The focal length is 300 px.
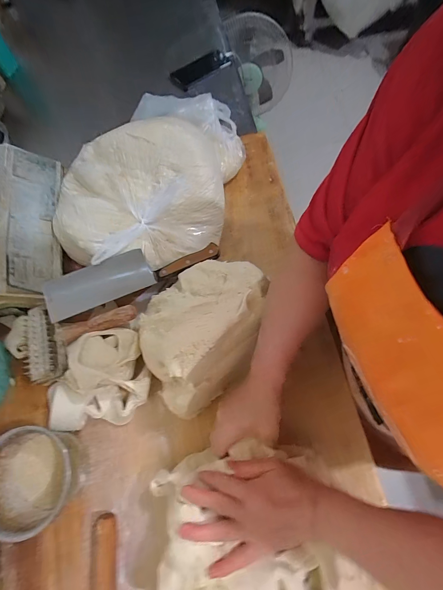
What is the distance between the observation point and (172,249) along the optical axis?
0.534 meters

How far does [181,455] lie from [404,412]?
0.347m

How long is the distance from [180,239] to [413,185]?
15.40 inches

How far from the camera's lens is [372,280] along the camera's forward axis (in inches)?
10.34

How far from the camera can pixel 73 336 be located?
0.477 m

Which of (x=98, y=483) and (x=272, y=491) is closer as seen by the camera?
(x=272, y=491)

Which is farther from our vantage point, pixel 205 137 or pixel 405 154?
pixel 205 137

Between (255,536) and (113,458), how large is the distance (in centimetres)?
25.5

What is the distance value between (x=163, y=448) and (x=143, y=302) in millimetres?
254

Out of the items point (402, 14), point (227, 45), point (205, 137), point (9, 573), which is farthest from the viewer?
point (402, 14)

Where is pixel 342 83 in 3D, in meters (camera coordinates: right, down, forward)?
(0.574, -1.008, 1.404)

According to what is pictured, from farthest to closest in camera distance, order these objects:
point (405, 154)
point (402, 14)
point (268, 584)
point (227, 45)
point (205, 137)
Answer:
point (402, 14), point (227, 45), point (205, 137), point (268, 584), point (405, 154)

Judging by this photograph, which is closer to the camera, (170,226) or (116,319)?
(116,319)

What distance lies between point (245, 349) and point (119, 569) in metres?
0.366

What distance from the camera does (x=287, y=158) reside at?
5.263 feet

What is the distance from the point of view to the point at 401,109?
21.2cm

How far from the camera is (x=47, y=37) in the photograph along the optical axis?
886mm

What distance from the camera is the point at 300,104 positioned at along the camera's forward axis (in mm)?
1398

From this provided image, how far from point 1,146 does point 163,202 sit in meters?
0.321

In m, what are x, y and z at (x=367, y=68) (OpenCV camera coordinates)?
(0.691, -1.074, 1.396)

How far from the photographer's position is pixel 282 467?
14.41 inches

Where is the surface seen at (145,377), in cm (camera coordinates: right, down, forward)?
(-12.5, 13.6, 48.5)

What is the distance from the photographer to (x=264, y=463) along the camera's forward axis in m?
0.368
